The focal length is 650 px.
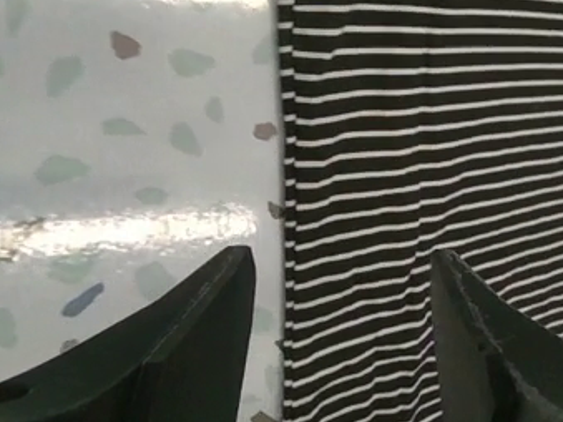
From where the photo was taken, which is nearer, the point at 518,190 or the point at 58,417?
the point at 58,417

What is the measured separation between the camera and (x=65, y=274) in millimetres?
245

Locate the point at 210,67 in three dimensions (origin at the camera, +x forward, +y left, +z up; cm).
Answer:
(24.9, 2.7, 5.5)

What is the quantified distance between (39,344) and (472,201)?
0.22 meters

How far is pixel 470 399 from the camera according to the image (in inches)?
3.64

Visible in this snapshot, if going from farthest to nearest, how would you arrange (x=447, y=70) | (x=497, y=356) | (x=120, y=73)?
(x=447, y=70)
(x=120, y=73)
(x=497, y=356)

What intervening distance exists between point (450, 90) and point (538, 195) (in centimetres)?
10.5

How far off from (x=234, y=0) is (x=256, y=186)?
0.08 meters

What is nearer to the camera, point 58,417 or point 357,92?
point 58,417

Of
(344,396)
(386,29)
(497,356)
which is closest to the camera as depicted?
(497,356)

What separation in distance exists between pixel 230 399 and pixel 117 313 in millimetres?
142

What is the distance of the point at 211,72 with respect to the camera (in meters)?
0.25

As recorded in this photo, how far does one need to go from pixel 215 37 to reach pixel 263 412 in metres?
0.17

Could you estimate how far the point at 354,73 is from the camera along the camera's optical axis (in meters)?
0.28

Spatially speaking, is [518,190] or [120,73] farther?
[518,190]

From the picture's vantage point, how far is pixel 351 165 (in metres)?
0.29

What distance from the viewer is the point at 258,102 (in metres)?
0.26

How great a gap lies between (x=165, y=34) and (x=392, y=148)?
121mm

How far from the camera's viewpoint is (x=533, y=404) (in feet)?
0.21

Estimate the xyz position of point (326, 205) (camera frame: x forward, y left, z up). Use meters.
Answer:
(0.293, -0.021, 0.003)

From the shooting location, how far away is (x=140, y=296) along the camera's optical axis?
26.2 cm

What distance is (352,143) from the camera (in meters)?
0.29

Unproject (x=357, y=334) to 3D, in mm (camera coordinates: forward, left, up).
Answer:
(324, -38, -61)
